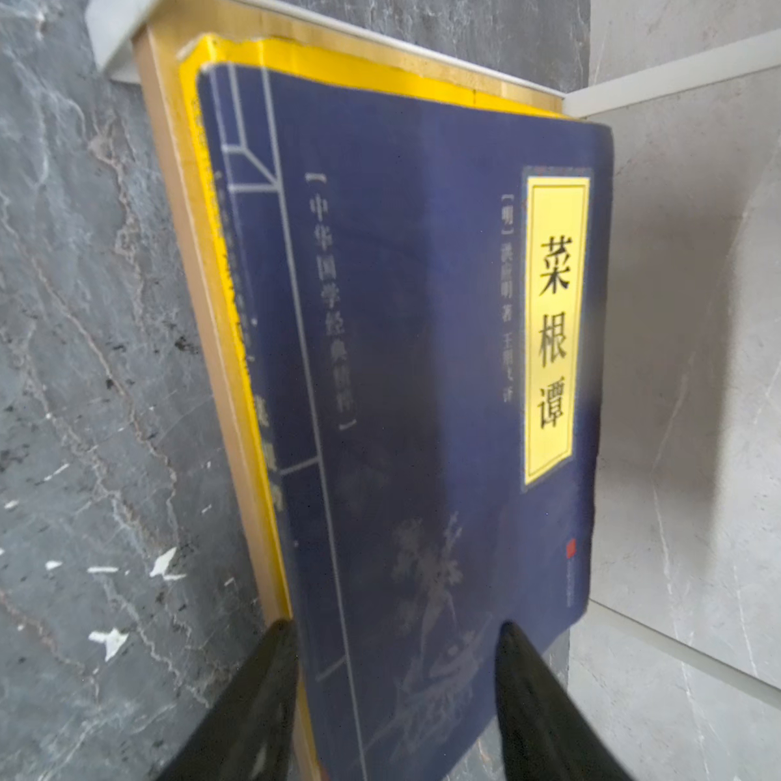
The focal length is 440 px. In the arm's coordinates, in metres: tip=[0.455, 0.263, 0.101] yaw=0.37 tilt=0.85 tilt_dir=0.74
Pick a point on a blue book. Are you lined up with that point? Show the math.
Blue book: at (418, 220)
Spot straight below the gripper: (206, 511)
Gap right in the picture ≈ 0.026 m
Gap up in the picture ≈ 0.086 m
Picture right, in the arm's axes = (cos(yaw), sin(yaw)) = (cos(0.37), sin(0.37)) = (0.932, 0.362)
Picture up, in the arm's axes = (-sin(yaw), cos(yaw)) = (-0.362, 0.932)
Move = gap right × picture right + gap up × picture up = 0.026 × (0.932, 0.362) + 0.086 × (-0.362, 0.932) = (-0.007, 0.090) m
Target = tip + move = (0.455, 0.263) + (-0.007, 0.090) = (0.448, 0.353) m
Distance to move = √((-0.007)² + 0.090²) = 0.090 m
Lined up (within 0.02 m)? 0.090 ≥ 0.02, so no
